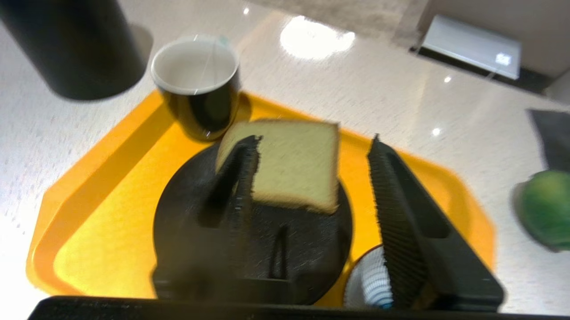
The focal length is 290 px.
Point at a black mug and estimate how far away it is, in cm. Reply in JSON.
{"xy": [194, 65], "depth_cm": 34.2}
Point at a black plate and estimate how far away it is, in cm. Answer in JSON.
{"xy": [301, 238], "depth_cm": 29.6}
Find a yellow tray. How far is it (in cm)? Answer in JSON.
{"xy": [91, 258], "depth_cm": 28.0}
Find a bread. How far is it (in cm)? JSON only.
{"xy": [295, 182], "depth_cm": 31.2}
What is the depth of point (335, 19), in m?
1.98
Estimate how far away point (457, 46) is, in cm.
146.7
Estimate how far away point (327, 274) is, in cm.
27.4
